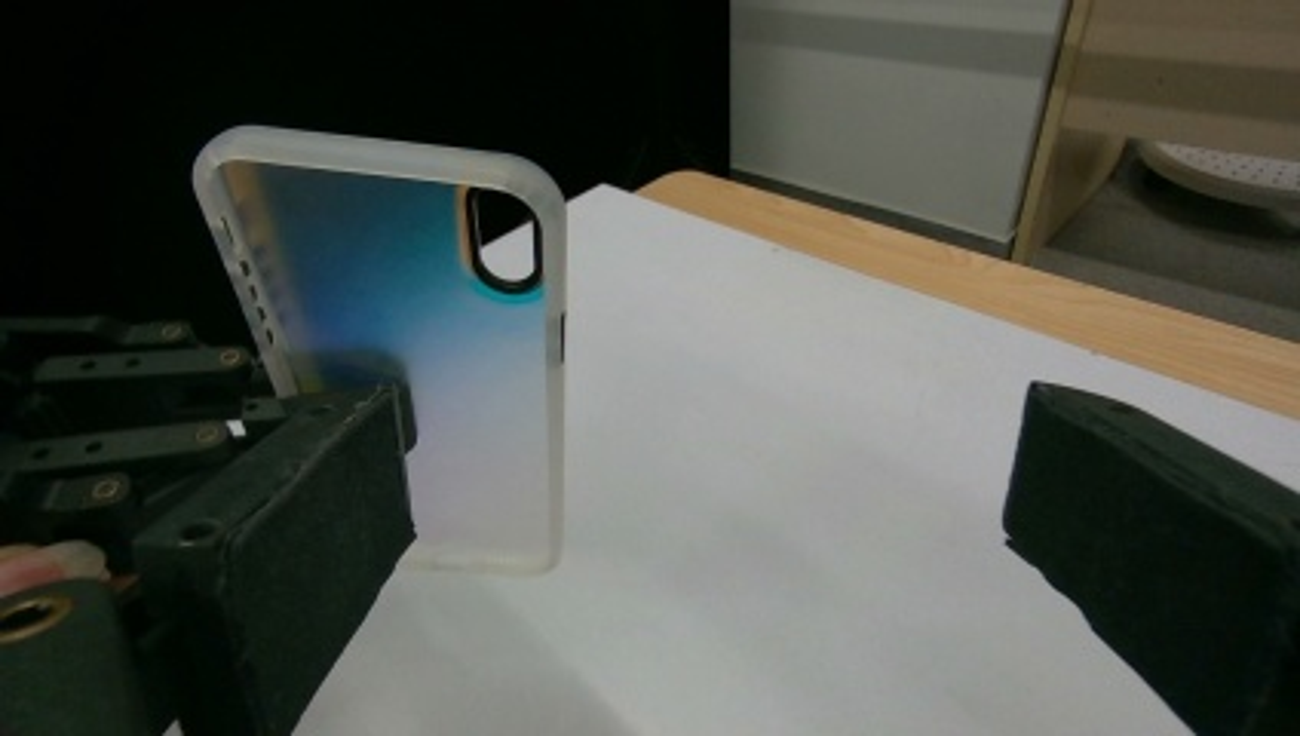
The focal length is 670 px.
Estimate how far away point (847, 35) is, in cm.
144.0
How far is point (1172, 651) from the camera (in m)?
0.070
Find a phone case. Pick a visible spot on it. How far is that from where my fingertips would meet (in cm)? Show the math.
Where the fingertips would meet: at (700, 406), depth ≈ 11.2 cm
Phone case: at (375, 299), depth ≈ 15.7 cm
Forward = object depth − fingertip depth = 15.7 − 11.2 = 4.5 cm
Right of the fingertips ≈ -7.3 cm
Down from the fingertips ≈ -2.3 cm
Distance = √(forward² + right² + down²) = √(4.5² + (-7.3)² + (-2.3)²) = 8.9 cm
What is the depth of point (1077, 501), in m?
0.083
